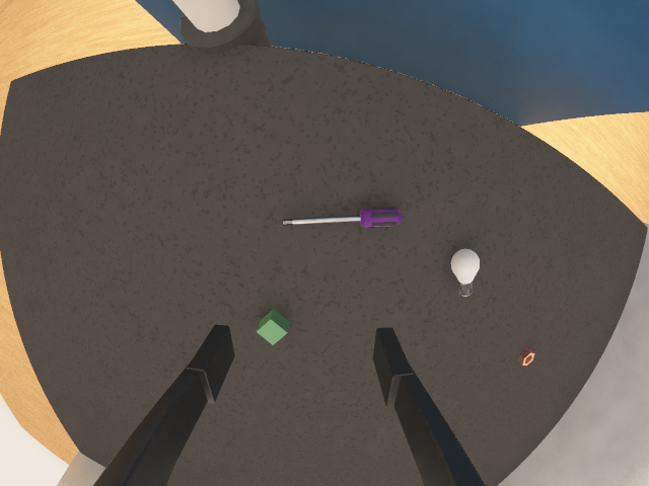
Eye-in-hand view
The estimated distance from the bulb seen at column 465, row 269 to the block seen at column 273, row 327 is 8 inches.
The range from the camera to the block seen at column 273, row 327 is 11 inches.
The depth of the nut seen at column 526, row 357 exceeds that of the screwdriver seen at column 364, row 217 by 3 inches.
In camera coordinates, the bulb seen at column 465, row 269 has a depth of 10 inches.
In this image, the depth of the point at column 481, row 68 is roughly 23 inches.
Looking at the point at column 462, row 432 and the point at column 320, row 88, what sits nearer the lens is the point at column 320, row 88.
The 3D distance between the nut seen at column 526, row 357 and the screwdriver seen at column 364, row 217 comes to 15 inches.
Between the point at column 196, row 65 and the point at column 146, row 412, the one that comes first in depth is the point at column 196, row 65.
